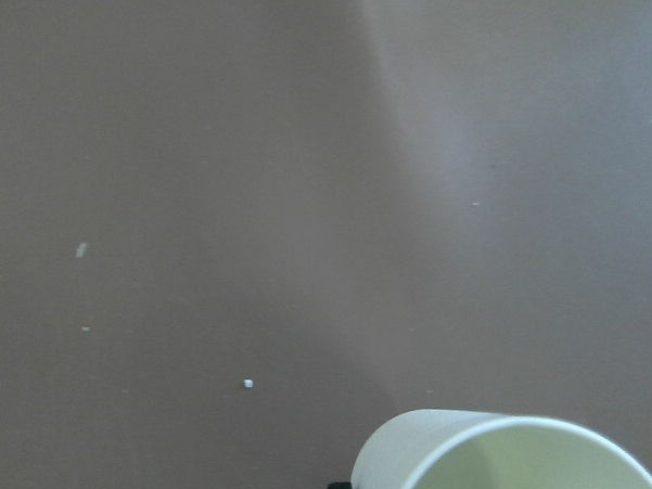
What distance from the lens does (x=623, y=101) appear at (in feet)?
0.954

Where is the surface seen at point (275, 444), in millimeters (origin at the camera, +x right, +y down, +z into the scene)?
(-23, 89, 224)

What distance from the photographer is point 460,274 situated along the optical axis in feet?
0.832

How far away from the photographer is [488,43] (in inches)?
11.53

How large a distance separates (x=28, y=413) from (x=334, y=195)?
0.172 meters

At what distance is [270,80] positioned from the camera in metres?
0.273

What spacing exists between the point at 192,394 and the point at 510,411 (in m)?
0.148

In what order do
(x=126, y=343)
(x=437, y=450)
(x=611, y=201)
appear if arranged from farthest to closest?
(x=611, y=201) > (x=126, y=343) > (x=437, y=450)

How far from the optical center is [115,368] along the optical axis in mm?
227

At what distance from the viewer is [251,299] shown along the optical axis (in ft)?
0.790

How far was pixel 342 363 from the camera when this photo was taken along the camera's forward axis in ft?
0.776

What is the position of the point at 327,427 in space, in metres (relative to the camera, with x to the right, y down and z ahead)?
(0.000, 0.083, 0.228)

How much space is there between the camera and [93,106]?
0.260 metres

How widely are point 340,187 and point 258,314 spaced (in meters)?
0.077

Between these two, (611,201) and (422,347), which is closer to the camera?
(422,347)

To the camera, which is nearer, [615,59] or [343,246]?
[343,246]

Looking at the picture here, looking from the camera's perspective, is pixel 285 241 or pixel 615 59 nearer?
pixel 285 241

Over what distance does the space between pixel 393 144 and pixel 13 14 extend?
217mm

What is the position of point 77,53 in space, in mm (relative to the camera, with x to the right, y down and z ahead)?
(-132, -102, 267)

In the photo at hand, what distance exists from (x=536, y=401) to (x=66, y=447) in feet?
0.701

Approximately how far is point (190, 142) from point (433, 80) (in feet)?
0.451

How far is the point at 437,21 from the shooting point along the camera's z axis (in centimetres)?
29.4

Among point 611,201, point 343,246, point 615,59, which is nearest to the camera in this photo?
point 343,246
